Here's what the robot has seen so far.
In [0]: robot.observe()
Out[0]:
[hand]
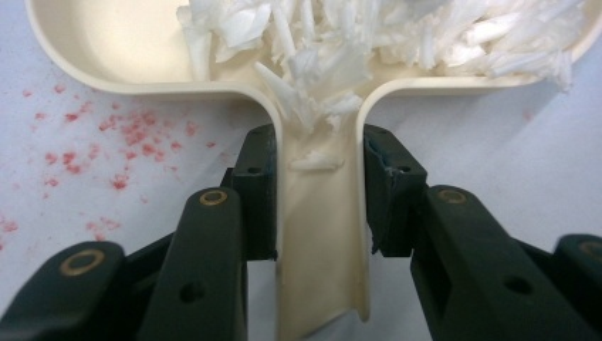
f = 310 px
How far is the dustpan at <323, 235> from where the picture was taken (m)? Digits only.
0.097
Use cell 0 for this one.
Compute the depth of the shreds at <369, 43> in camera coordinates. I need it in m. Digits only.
0.087
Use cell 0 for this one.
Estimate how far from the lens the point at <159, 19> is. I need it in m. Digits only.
0.104
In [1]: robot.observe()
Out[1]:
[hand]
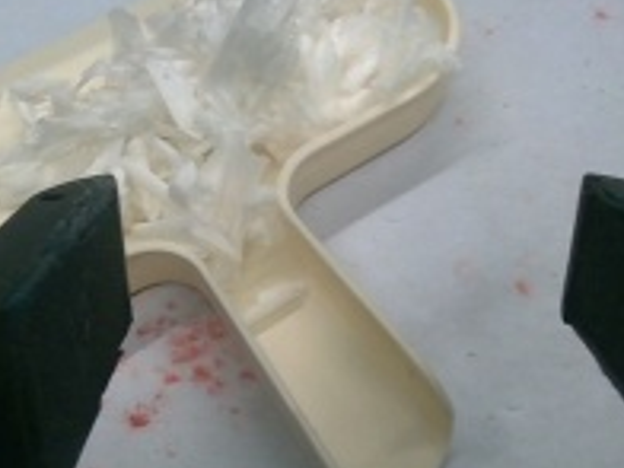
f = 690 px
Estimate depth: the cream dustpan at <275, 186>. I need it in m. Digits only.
0.163
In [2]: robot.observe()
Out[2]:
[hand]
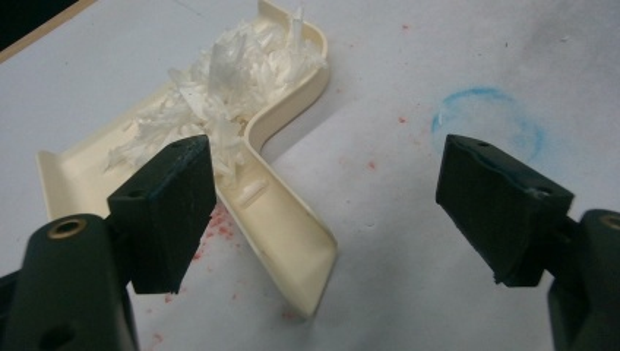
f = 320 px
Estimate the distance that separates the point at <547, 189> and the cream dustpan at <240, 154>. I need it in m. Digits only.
0.120
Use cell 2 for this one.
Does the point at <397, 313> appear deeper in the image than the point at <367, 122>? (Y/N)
N
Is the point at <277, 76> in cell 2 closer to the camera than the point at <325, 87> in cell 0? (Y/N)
N
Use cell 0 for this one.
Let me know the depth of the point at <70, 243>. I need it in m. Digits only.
0.113
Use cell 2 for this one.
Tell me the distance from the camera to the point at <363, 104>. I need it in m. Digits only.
0.170
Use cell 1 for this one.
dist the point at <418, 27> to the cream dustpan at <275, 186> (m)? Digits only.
0.058
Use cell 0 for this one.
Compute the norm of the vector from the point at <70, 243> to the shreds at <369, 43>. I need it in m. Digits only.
0.125
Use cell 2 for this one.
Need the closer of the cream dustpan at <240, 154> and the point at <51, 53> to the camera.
cream dustpan at <240, 154>
